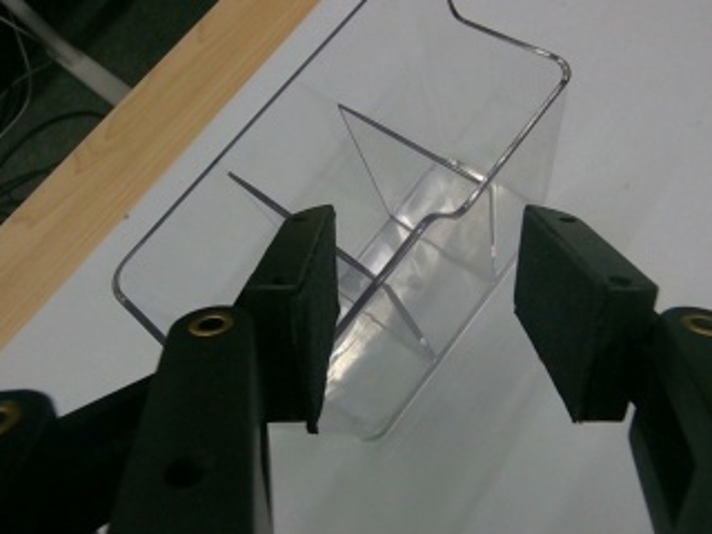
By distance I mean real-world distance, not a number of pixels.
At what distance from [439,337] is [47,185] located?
11.68 inches

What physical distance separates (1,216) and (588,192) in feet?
5.24

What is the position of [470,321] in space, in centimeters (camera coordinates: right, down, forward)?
(4.9, 2.3, 20.2)

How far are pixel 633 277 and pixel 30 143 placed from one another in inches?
68.32

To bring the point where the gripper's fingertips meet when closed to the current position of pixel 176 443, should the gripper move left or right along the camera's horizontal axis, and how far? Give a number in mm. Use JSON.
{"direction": "left", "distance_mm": 39}

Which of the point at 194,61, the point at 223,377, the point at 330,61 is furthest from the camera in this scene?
the point at 194,61

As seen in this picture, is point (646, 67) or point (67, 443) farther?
point (646, 67)

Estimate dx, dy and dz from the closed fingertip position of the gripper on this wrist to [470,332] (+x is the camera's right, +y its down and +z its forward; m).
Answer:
(0.030, 0.026, 0.091)

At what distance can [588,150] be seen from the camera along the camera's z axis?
8.47 inches

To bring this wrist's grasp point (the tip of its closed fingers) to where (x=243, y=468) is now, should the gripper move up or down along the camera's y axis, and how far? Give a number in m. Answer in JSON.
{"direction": "down", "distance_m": 0.020}

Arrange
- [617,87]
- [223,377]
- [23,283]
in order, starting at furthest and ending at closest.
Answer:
[23,283], [617,87], [223,377]

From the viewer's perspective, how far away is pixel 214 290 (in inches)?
7.02

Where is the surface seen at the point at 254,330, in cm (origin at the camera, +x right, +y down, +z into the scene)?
(-1.6, 1.0, 7.9)

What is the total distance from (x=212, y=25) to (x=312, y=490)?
31.3cm

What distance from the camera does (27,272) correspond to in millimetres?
316

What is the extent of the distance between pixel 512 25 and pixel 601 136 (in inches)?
3.33

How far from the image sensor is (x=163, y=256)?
0.16 metres

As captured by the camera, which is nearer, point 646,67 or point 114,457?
point 114,457

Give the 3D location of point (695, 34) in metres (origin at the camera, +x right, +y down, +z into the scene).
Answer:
(0.164, -0.113, 0.220)

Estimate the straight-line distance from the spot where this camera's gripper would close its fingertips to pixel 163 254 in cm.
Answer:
9.2

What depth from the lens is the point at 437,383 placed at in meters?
0.20

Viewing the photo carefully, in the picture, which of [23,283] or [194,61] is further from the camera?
[194,61]

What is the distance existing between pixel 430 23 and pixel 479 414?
0.477 ft

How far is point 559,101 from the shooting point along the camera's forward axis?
0.450ft

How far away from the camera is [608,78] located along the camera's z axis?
225 millimetres

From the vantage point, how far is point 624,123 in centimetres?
21.5

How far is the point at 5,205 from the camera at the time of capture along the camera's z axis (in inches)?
55.13
